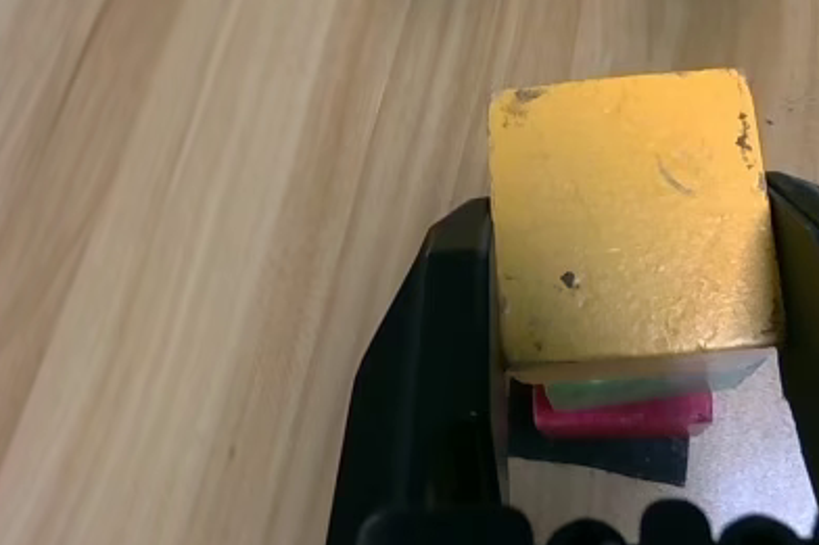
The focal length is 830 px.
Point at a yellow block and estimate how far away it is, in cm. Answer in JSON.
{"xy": [629, 218], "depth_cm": 11.7}
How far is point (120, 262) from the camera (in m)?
0.244
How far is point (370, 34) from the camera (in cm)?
26.5
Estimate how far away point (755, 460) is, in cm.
20.8
